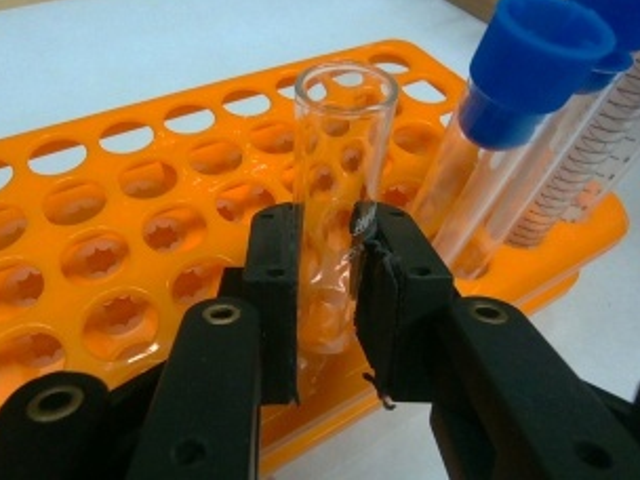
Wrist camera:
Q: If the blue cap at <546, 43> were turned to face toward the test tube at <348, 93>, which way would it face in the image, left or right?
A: left
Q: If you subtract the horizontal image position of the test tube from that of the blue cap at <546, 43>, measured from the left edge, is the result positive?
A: yes
